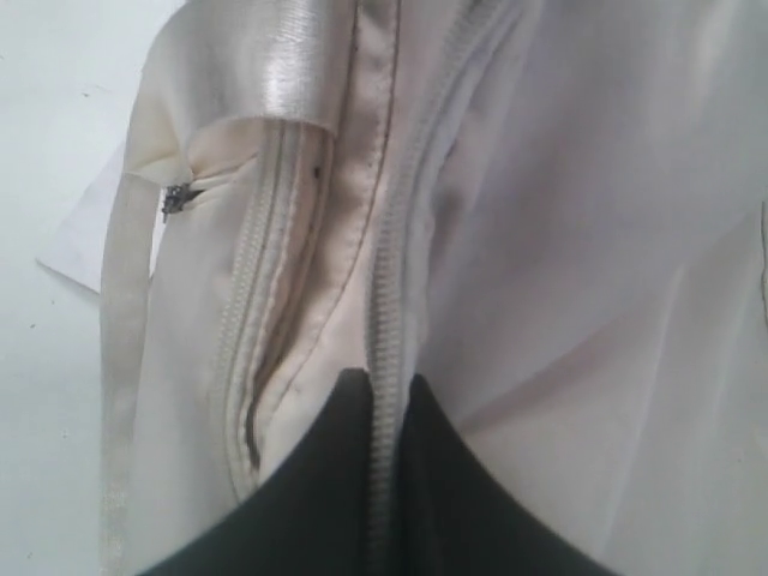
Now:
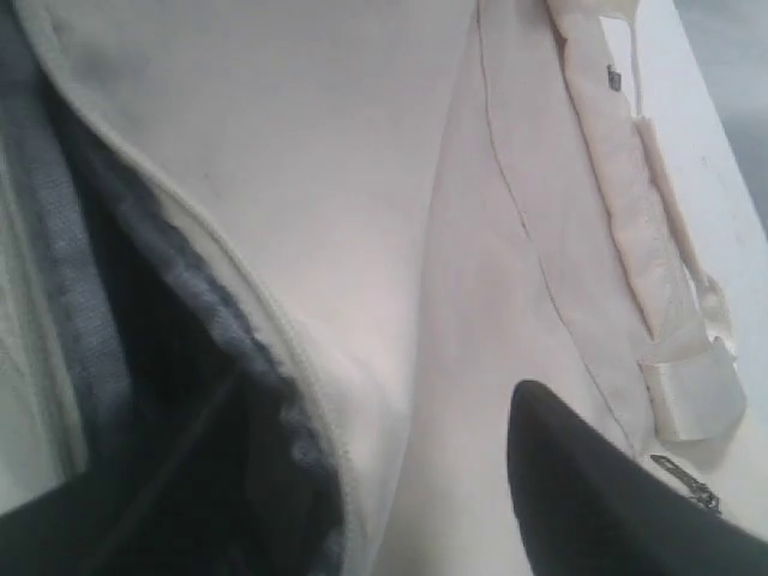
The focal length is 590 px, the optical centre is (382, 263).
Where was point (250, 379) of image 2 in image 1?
moved
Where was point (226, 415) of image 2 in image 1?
on the gripper
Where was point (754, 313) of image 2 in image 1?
out of view
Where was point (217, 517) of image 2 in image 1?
on the gripper
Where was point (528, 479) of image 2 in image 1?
on the gripper
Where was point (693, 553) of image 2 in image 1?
on the gripper
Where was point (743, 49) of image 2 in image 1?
out of view
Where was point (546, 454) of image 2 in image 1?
on the gripper
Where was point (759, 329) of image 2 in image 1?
out of view
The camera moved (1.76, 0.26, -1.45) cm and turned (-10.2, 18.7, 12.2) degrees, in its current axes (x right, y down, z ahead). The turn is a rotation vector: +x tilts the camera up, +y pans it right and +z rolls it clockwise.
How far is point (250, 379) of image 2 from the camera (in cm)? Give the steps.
Same point in image 1: it moved, so can't triangulate
Depth by eye ≈ 11.2 cm
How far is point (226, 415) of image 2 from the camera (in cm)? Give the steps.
Same point in image 1: it moves with the camera, so can't triangulate
Depth by eye ≈ 10.1 cm
